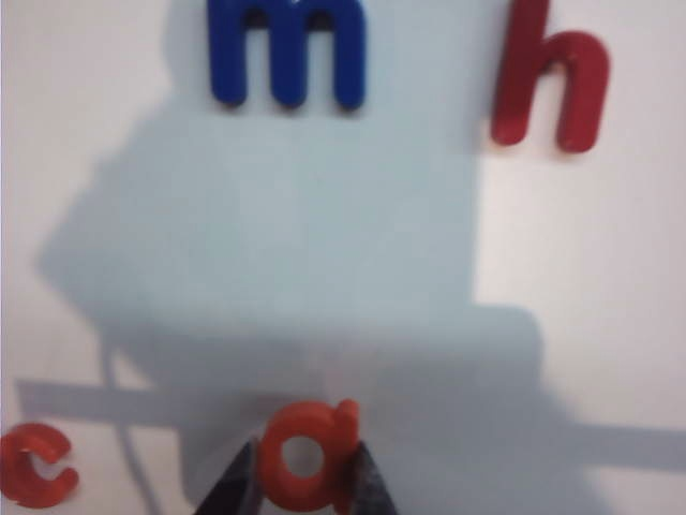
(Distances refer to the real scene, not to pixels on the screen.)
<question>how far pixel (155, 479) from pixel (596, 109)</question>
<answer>142 millimeters.</answer>
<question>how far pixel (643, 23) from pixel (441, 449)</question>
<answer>104 millimeters.</answer>
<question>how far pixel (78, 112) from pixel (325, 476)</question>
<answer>98 millimeters.</answer>
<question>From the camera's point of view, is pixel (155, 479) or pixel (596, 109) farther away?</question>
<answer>Pixel (155, 479).</answer>
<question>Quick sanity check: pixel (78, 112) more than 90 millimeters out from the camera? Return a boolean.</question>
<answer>True</answer>
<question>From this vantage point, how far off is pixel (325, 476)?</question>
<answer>95 millimeters.</answer>
